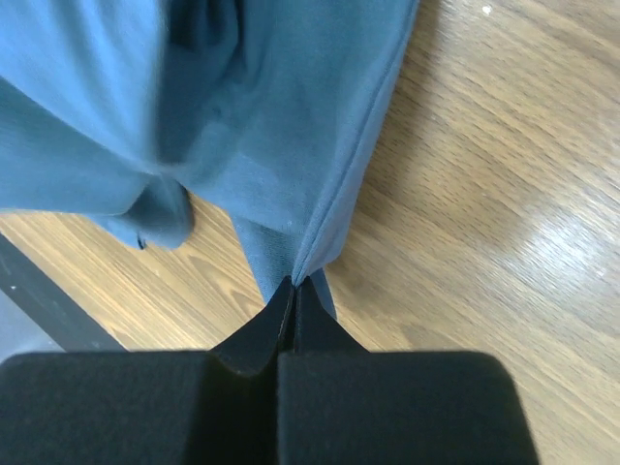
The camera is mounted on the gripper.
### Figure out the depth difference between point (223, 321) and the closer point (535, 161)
13.3cm behind.

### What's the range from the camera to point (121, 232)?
Close to 24.6cm.

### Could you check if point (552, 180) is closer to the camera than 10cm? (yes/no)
No.

